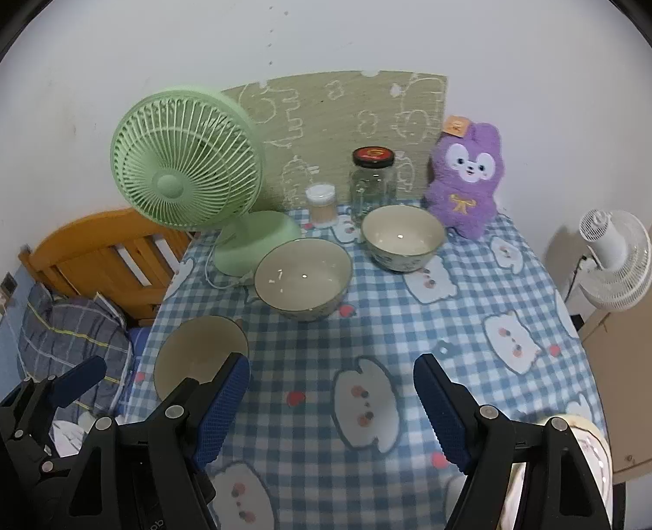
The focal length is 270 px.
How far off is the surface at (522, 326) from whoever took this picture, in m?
Close to 0.311 metres.
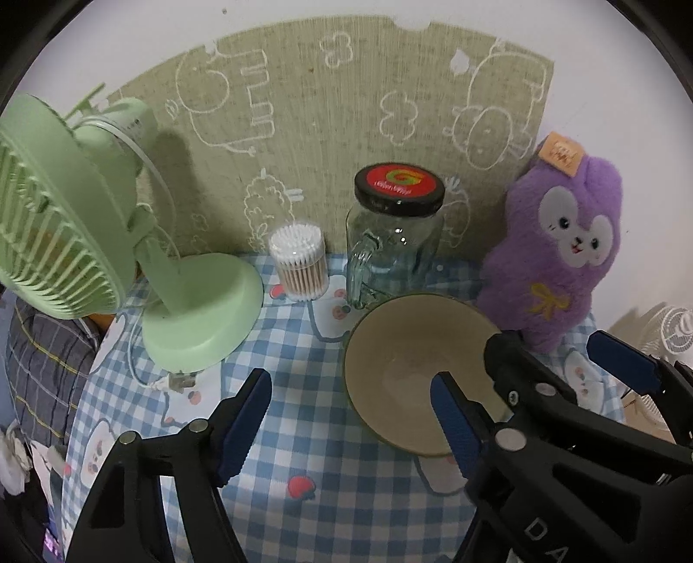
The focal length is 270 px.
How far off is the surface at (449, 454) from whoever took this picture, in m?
Close to 0.135 metres.
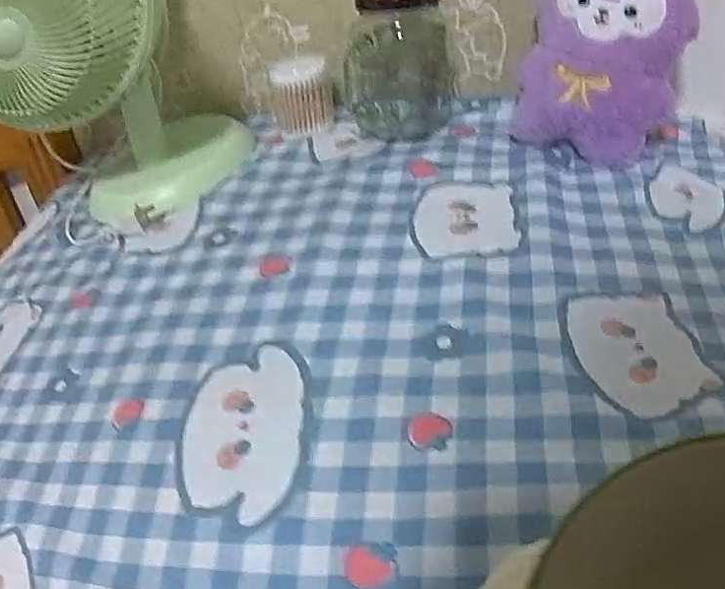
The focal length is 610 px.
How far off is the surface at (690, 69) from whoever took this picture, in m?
Close to 0.520 metres.
